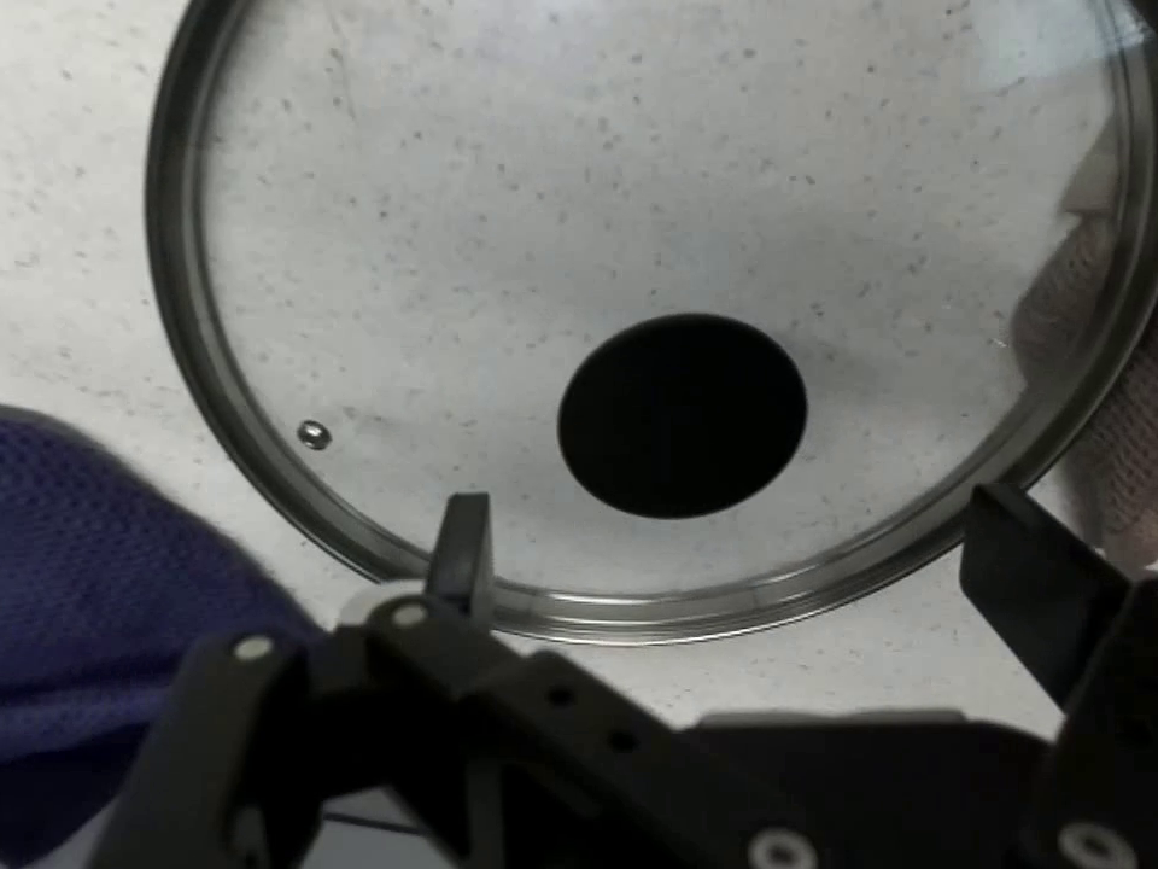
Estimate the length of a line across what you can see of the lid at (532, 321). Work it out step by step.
True size ≈ 27.7 cm
Opposite edges: (165, 321), (1145, 321)
Apparent size = 1145 − 165 = 980 px
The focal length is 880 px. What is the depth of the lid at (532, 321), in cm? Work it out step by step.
Depth = focal length × true size / apparent size = 880 × 27.7 / 980 = 24.9 cm
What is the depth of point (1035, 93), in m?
0.23
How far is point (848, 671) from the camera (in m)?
0.36
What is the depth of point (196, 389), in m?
0.26
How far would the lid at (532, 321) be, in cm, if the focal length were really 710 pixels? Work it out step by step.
Depth = focal length × true size / apparent size = 710 × 27.7 / 980 = 20.1 cm
